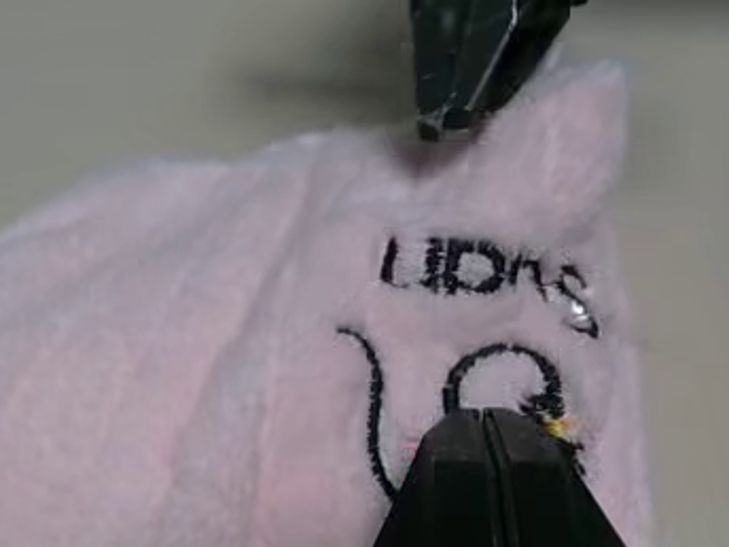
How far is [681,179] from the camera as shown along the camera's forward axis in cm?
24.2

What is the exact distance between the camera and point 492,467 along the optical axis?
12.5 cm

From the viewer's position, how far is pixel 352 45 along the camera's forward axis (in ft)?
0.99

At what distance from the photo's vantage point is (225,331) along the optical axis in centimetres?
17.6

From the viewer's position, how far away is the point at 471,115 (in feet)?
0.51

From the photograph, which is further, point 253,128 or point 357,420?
point 253,128

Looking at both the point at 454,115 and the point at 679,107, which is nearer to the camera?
the point at 454,115

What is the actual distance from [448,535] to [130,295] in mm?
102

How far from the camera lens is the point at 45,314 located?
18.2 cm

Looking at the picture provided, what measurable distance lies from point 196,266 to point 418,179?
5.5 centimetres

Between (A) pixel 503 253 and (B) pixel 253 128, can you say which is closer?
(A) pixel 503 253

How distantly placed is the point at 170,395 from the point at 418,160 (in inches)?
3.21

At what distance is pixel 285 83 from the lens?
0.934ft

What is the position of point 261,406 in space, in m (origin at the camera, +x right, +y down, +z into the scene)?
(-0.020, 0.026, 0.160)

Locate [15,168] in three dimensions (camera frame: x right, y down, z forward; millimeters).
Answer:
(-103, -30, 257)

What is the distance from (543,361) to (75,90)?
0.19m

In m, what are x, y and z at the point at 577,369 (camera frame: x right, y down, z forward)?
(0.044, 0.020, 0.170)

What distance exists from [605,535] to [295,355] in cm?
7.5

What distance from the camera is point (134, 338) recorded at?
17.5cm

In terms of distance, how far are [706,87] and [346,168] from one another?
138 millimetres

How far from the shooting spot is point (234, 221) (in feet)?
0.68
